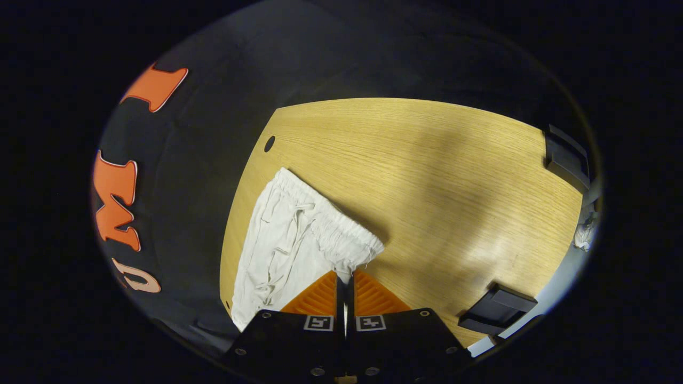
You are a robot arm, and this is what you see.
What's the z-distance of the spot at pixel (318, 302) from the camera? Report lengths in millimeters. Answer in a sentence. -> Seen from the camera, the spot at pixel (318, 302) lies at a depth of 86 mm.
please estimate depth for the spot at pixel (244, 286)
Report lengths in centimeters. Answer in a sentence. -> From the viewpoint of this photo, the spot at pixel (244, 286) is 34.4 cm away.
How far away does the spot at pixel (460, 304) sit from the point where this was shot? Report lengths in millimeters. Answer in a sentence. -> The estimated depth of the spot at pixel (460, 304) from the camera is 100 mm.
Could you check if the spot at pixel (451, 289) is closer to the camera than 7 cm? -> no
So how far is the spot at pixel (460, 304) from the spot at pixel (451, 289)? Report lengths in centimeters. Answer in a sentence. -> The real-world distance between the spot at pixel (460, 304) and the spot at pixel (451, 289) is approximately 2.4 cm.
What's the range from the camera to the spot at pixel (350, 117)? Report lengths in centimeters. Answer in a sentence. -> The depth of the spot at pixel (350, 117) is 24.7 cm.
